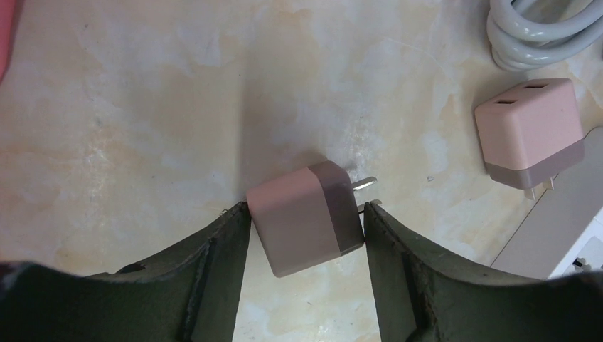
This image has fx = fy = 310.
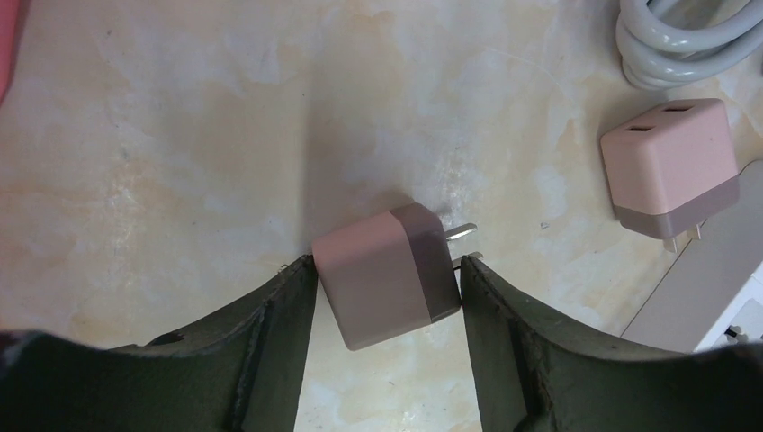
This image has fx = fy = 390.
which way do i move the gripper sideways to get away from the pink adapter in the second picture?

Left

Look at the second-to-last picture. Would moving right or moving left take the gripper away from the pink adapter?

Left

